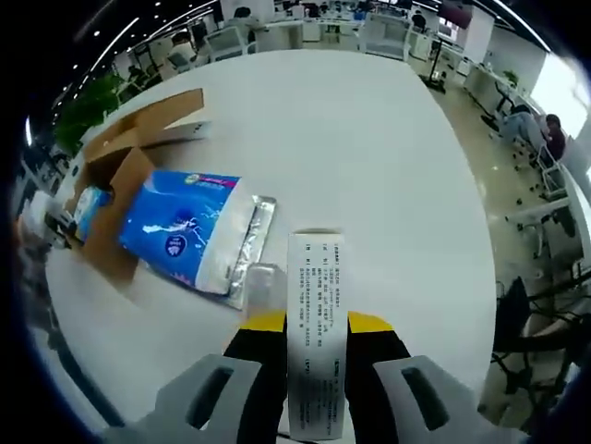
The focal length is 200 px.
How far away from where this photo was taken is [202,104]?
0.253m

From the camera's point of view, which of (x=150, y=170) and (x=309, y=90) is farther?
(x=309, y=90)

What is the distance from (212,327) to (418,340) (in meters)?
0.198

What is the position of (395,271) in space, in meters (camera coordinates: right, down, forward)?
(0.084, 0.044, 0.171)

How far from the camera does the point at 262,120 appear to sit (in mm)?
283

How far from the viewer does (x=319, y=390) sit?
7.0cm

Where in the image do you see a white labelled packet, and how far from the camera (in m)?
(317, 343), 0.082 m

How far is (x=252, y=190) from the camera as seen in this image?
0.218m

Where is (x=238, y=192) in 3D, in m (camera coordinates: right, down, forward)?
(-0.058, -0.027, 0.154)

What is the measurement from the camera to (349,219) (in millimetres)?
197

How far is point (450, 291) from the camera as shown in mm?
155

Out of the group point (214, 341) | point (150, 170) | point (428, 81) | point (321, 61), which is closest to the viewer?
point (214, 341)

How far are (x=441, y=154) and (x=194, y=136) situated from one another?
0.419m

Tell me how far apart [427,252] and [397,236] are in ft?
0.126

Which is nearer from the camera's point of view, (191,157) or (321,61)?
(191,157)

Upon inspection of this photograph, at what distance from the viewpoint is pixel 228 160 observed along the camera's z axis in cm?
24.5

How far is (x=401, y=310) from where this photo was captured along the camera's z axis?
0.154 metres

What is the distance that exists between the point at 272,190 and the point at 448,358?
0.887ft

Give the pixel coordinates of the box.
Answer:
(111, 176)

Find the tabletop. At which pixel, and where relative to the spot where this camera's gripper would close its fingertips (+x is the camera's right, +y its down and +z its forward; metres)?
(370, 157), offset (0.070, -0.144, 0.106)

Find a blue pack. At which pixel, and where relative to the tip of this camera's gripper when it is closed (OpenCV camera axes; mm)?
(189, 232), offset (-99, -50, -2)
